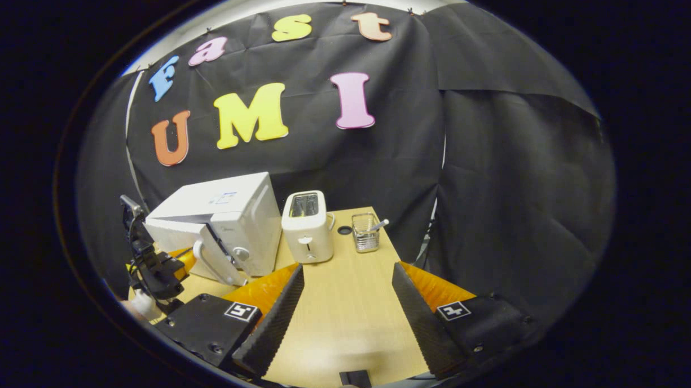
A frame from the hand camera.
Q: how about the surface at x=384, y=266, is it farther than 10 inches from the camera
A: yep
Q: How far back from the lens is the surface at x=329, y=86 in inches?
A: approx. 26.1 inches
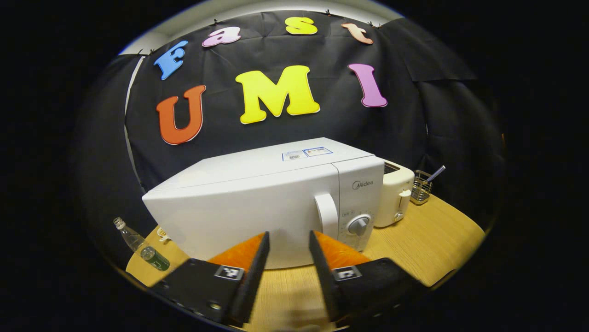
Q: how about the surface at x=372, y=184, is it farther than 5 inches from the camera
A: yep
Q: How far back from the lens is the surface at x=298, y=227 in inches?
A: approx. 7.1 inches
